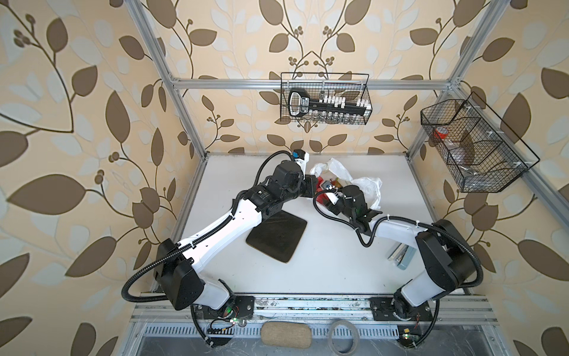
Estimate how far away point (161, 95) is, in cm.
92.0
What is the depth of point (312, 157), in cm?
123.7
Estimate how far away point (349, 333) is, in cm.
71.0
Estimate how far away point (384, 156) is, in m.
1.233
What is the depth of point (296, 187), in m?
0.583
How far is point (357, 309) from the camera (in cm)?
75.9
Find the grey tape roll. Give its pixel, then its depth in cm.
(355, 333), 71.3 cm
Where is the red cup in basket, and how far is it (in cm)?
(440, 132), 89.3 cm
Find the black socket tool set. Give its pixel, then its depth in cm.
(300, 105), 86.3 cm
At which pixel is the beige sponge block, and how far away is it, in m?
(292, 332), 0.678 m
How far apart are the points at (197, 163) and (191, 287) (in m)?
0.946
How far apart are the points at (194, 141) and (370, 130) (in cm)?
94.5
